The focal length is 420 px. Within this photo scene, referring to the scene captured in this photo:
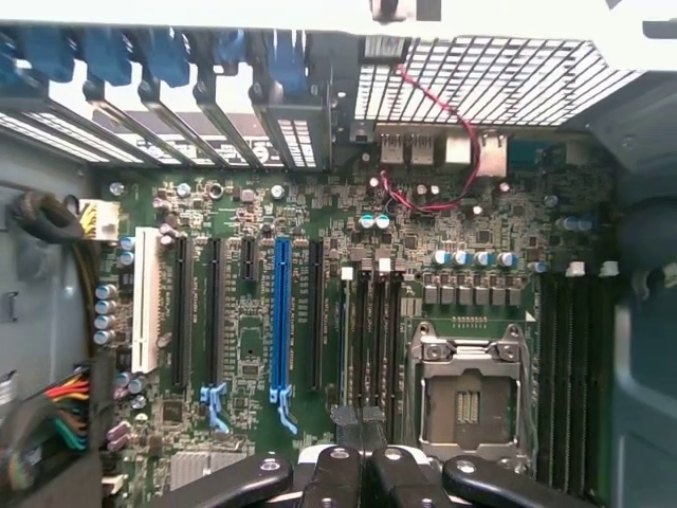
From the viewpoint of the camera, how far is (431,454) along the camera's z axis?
25.2cm

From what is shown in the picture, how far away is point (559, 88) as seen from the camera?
17.6 centimetres

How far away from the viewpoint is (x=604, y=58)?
12.1 cm

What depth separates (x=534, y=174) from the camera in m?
0.26

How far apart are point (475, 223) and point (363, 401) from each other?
13.1 cm

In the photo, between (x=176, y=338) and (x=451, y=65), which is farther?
(x=176, y=338)

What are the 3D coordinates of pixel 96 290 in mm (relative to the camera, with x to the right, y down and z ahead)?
(-146, 19, 251)

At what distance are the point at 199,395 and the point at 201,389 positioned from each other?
1.5 centimetres

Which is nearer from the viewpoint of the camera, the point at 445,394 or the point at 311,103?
the point at 311,103

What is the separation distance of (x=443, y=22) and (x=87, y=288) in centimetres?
24.5

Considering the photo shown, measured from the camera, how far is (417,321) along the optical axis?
260 millimetres

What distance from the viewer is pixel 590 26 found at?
112mm

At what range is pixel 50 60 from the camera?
14.1 centimetres

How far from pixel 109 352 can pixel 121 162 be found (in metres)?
0.12

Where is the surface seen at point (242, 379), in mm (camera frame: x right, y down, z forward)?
(-59, 75, 259)

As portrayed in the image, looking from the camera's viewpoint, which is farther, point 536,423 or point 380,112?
point 536,423

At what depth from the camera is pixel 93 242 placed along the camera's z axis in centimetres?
24.9

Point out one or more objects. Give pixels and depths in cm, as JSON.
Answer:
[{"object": "motherboard", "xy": [318, 212], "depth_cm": 26.1}, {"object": "silver chip socket", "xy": [469, 397], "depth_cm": 25.7}]
